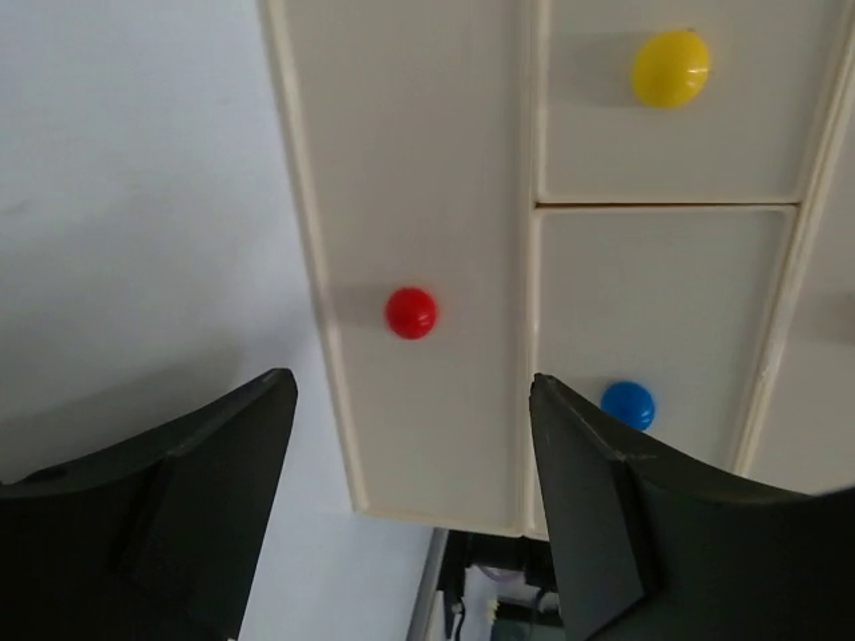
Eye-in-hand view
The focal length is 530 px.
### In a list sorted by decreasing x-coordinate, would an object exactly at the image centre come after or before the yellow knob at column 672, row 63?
After

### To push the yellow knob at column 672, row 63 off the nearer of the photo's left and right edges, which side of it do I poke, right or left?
Left

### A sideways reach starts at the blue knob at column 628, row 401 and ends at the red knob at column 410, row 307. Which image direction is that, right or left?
Left

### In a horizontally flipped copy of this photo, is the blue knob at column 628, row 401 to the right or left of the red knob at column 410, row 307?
Left

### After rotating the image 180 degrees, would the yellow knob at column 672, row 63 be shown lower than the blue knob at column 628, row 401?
Yes

